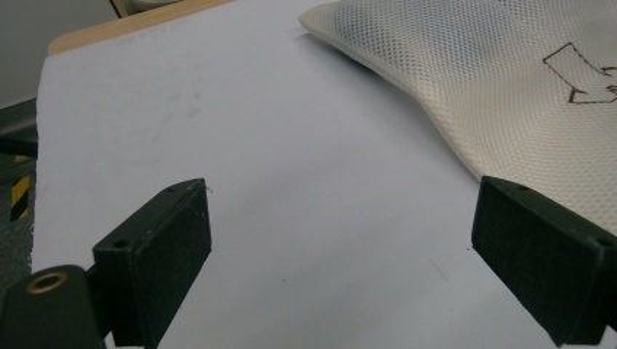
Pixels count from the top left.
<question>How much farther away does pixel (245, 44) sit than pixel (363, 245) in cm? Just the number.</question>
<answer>13.6</answer>
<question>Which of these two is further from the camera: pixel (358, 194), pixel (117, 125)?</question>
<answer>pixel (117, 125)</answer>
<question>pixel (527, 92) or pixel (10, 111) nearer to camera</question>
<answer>pixel (527, 92)</answer>
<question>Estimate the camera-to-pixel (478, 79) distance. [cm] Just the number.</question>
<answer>22.5</answer>
